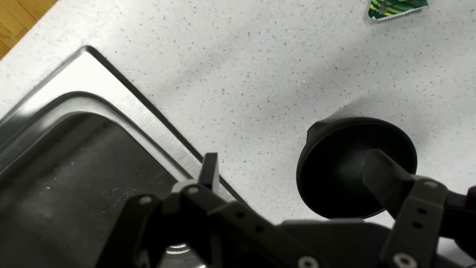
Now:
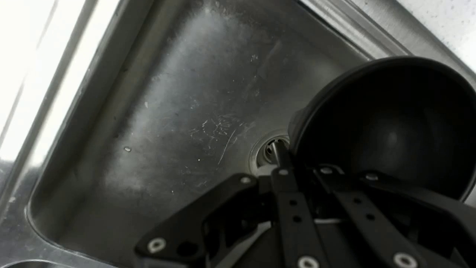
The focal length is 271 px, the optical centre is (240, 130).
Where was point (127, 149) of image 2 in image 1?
[48, 187]
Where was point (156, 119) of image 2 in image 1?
[77, 175]
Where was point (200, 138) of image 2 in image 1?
[109, 198]
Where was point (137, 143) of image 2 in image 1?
[57, 186]
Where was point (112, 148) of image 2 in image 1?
[36, 183]
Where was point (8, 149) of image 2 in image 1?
out of view
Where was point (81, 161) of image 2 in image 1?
[7, 187]
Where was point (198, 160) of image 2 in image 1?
[103, 212]
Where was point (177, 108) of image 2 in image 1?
[95, 173]
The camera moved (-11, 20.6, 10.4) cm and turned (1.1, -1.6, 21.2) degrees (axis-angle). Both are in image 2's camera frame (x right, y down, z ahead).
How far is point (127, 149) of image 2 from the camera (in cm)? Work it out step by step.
In image 1: (48, 187)
Lens distortion: small
With the camera's turn undone = (48, 187) rotated by (-1.1, 1.6, -21.2) degrees = (92, 255)
Parallax in y = 255 - 149 = 106 px
Pixels from centre = 255 - 130 = 125 px
Depth = (focal length * move down - pixels from centre * move ahead) / parallax = (271 * 20.6 - 125 * 10.4) / 106 = (5582.6 - 1300) / 106 = 4282.6 / 106 = 40.4 cm
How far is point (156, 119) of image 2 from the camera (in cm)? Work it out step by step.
In image 1: (77, 175)
Lens distortion: small
With the camera's turn undone = (77, 175) rotated by (-1.1, 1.6, -21.2) degrees = (114, 234)
Parallax in y = 234 - 119 = 115 px
Pixels from centre = 234 - 130 = 104 px
Depth = (focal length * move down - pixels from centre * move ahead) / parallax = (271 * 20.6 - 104 * 10.4) / 115 = (5582.6 - 1081.6) / 115 = 4501 / 115 = 39.1 cm
